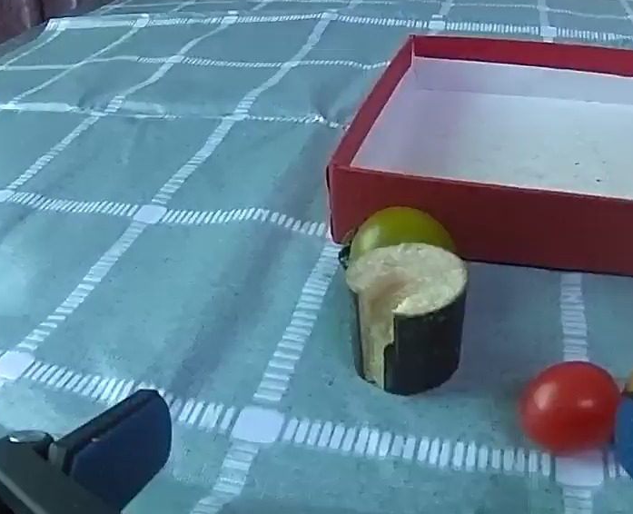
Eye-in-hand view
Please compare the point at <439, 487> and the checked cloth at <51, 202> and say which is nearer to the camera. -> The point at <439, 487>, by the look of it.
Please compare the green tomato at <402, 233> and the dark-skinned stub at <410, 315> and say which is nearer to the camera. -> The dark-skinned stub, by the look of it.
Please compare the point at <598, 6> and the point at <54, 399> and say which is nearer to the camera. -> The point at <54, 399>, by the look of it.
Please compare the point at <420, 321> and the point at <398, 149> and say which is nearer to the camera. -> The point at <420, 321>, by the look of it.
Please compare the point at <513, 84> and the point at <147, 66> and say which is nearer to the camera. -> The point at <513, 84>, by the look of it.
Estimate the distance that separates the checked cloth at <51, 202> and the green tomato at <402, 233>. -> Around 18.4 cm.
